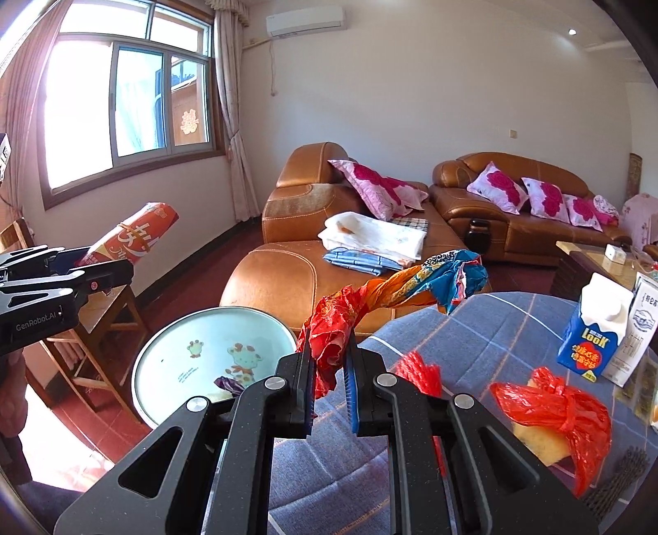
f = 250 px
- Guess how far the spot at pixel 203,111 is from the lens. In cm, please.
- 187 centimetres
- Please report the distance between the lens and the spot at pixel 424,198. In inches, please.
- 74 inches
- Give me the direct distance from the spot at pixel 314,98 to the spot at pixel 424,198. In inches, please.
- 57 inches
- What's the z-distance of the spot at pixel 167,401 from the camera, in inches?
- 11 inches
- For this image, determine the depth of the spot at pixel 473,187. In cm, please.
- 172 centimetres
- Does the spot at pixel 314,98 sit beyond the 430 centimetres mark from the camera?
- no
